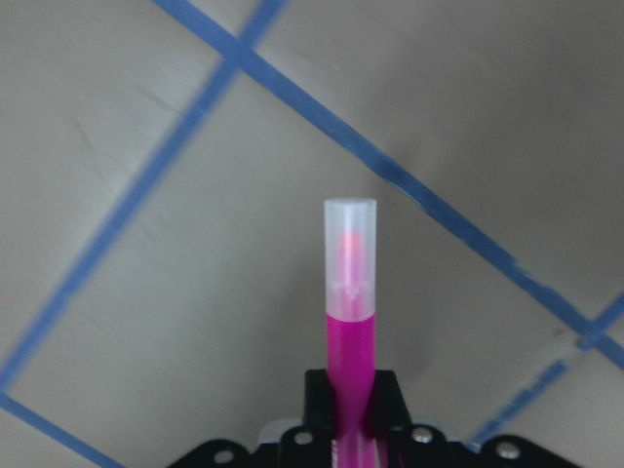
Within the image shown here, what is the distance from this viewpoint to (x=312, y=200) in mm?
227

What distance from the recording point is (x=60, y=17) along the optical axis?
0.20 meters

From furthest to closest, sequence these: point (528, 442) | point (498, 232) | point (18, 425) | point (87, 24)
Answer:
point (18, 425) → point (498, 232) → point (87, 24) → point (528, 442)

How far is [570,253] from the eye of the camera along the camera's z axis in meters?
0.24

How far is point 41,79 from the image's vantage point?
20.8 centimetres

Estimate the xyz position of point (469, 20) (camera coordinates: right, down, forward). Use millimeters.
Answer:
(66, -93, 200)

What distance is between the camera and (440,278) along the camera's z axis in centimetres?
24.2

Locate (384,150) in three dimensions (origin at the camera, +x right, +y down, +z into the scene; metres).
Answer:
(0.031, -0.039, 0.220)

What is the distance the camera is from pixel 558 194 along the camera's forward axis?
0.745 ft

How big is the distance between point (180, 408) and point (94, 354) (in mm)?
58

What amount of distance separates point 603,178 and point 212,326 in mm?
215

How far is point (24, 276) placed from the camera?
0.24m

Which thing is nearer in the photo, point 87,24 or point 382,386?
point 382,386

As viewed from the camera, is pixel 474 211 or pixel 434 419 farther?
pixel 434 419

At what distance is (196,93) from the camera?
210 millimetres

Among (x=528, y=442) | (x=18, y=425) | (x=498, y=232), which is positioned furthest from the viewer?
(x=18, y=425)

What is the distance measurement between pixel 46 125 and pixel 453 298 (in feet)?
0.73

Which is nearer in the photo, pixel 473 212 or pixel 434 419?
pixel 473 212

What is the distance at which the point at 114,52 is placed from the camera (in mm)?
204

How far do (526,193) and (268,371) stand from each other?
0.552ft

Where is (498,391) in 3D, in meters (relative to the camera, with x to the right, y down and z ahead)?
(0.104, 0.093, 0.265)

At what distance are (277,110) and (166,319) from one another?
127mm
